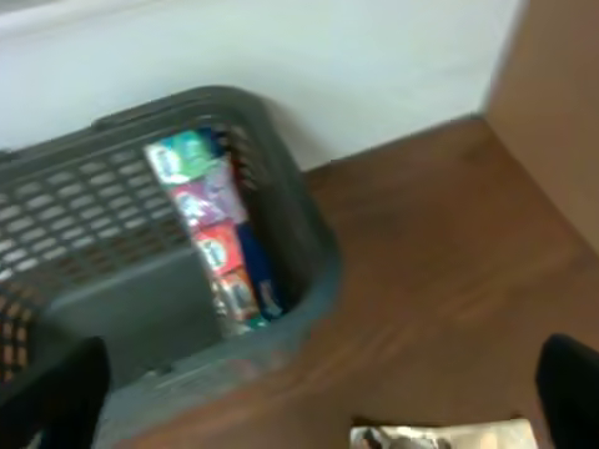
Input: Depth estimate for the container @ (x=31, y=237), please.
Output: Estimated at 52.0 cm.
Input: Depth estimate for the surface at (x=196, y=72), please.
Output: Estimated at 50.5 cm.
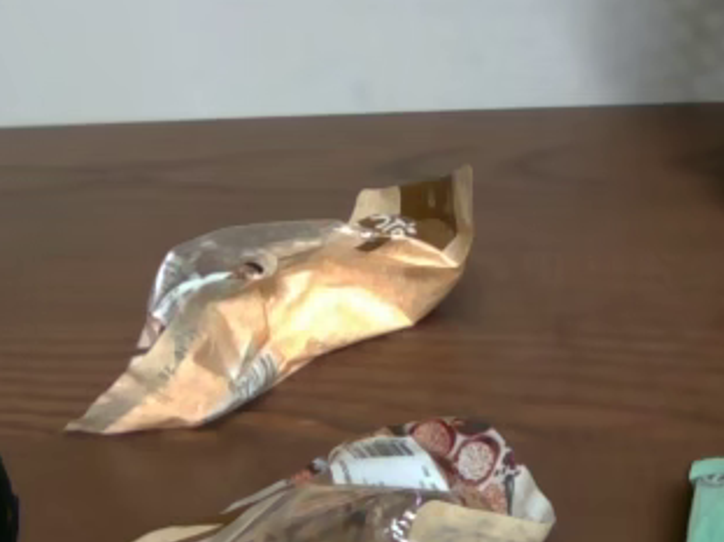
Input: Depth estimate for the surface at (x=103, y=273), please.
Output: Estimated at 44.8 cm.
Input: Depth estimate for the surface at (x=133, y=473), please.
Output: Estimated at 32.0 cm.
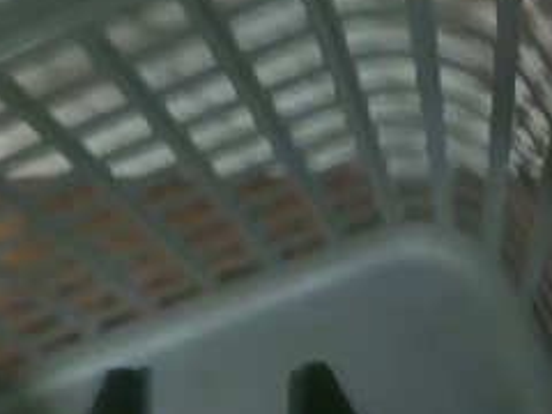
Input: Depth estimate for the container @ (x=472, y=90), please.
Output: Estimated at 27.8 cm.
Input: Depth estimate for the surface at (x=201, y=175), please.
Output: Estimated at 32.0 cm.
